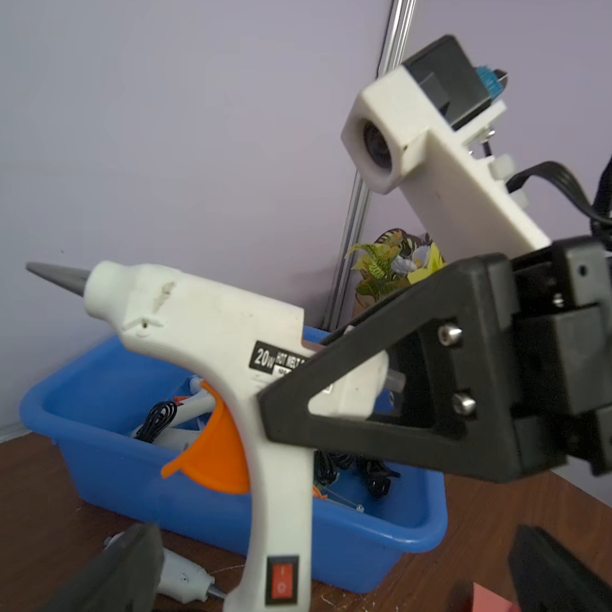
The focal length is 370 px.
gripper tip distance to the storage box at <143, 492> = 0.324m
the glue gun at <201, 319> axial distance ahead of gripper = 0.047m
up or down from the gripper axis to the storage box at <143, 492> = down
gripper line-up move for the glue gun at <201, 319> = left 0.042m, up 0.033m
